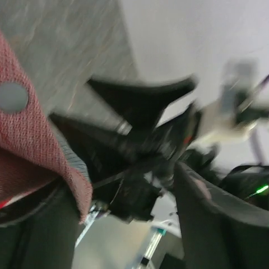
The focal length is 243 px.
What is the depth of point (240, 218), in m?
0.064
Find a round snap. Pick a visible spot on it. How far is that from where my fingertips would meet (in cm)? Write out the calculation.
Where the fingertips would meet: pixel (128, 165), depth ≈ 14.9 cm
Round snap: pixel (10, 97), depth ≈ 9.7 cm
Ahead = object depth − fingertip depth = 9.7 − 14.9 = -5.2 cm
Right of the fingertips ≈ -4.7 cm
Down from the fingertips ≈ -3.4 cm
Straight-line distance = √(ahead² + right² + down²) = √((-5.2)² + (-4.7)² + (-3.4)²) = 7.8 cm
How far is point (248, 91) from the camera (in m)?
0.179
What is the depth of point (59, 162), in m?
0.110
